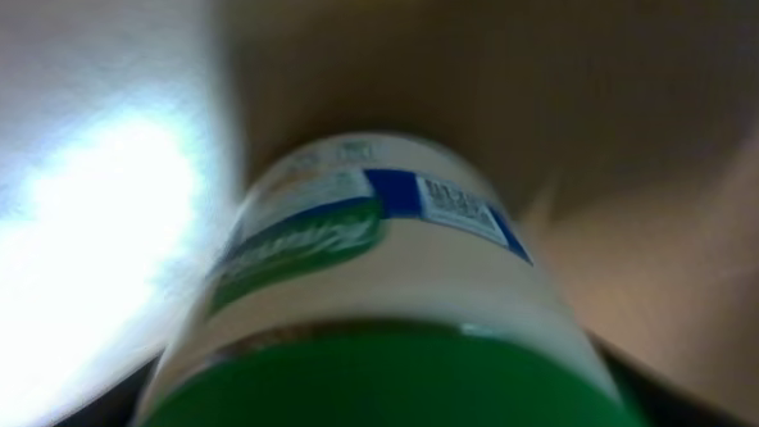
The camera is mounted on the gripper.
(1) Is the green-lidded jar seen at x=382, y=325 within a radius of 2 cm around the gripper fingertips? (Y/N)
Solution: N
